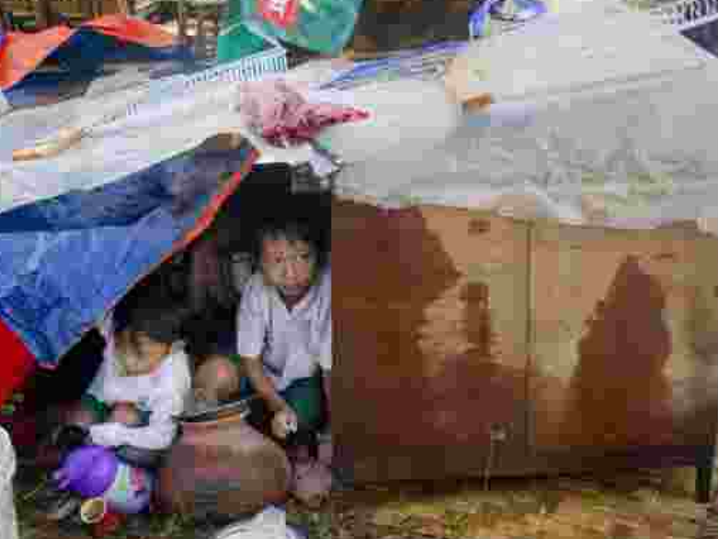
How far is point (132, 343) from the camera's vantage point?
347 centimetres

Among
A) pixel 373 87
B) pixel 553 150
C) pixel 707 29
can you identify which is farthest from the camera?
pixel 707 29

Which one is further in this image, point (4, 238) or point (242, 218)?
point (242, 218)

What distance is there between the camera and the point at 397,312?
3320 mm

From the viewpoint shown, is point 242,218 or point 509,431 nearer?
point 509,431

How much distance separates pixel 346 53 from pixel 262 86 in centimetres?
121

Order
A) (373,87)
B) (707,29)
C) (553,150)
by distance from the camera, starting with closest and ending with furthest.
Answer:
(553,150)
(373,87)
(707,29)

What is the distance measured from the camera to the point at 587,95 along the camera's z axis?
10.6 ft

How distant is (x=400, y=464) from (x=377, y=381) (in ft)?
1.04

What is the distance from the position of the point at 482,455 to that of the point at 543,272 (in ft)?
2.25

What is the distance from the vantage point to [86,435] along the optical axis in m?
3.56

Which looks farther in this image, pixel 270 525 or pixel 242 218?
pixel 242 218

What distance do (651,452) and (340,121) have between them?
1.55 meters

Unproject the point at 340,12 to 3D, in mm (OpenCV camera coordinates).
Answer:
(-91, -1249, 4684)

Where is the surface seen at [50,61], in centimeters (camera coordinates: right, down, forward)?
(-171, -115, 528)

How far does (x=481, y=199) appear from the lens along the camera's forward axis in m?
3.22

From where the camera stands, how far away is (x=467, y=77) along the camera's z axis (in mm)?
3427

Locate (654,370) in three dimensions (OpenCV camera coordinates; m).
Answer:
(0.99, 0.34, 3.34)

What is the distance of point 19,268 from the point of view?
3200mm

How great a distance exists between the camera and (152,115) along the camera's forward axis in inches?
156

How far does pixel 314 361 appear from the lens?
3680 mm

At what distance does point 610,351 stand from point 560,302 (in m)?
0.24

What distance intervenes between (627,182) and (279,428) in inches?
57.5
